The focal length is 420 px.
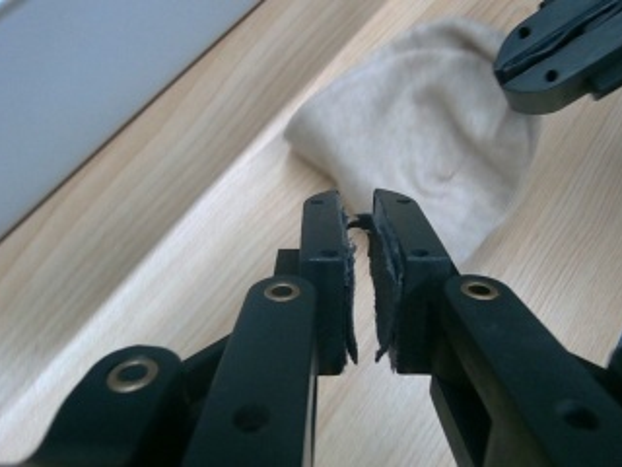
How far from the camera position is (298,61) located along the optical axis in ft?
0.65

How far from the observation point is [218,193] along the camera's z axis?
17.5 cm

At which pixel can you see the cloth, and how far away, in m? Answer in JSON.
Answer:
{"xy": [420, 137], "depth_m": 0.178}

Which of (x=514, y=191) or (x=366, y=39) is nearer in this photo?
(x=514, y=191)

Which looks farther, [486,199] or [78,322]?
[486,199]

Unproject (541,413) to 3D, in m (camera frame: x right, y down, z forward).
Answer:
(0.026, 0.021, 0.047)

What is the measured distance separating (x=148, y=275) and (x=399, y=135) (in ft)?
0.38

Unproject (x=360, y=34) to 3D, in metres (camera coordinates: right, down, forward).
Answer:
(0.025, -0.098, 0.207)

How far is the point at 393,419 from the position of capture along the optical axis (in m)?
0.16

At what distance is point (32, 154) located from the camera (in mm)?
141

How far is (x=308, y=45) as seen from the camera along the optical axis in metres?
0.20

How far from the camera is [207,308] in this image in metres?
0.16

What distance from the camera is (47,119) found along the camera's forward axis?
13.6 centimetres

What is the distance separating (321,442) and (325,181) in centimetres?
10.2

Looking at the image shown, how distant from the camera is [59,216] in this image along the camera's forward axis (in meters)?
0.17

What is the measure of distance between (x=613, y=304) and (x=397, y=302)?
15.2 cm

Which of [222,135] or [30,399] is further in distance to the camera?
[222,135]
